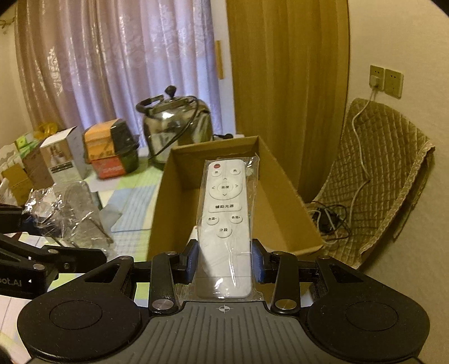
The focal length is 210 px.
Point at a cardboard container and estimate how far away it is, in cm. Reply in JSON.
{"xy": [283, 225], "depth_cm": 39.0}
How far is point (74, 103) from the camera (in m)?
1.282
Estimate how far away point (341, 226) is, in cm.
75.8
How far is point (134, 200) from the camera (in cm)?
53.5
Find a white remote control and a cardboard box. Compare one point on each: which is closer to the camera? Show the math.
White remote control: pixel (223, 269), depth ≈ 12.8 cm
Cardboard box: pixel (63, 149), depth ≈ 55.4 cm
Compare the depths: 12.8 < 55.4
Closer to the camera: white remote control
